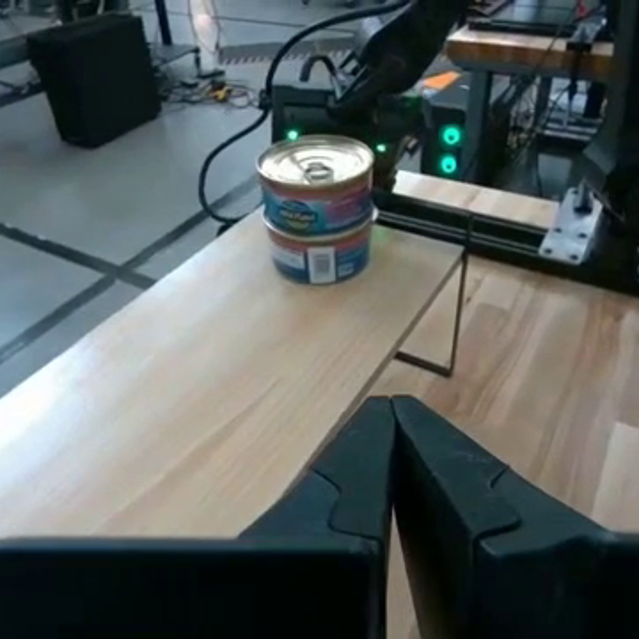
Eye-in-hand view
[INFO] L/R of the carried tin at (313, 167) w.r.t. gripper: Left.
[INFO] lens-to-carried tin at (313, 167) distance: 0.42 m.
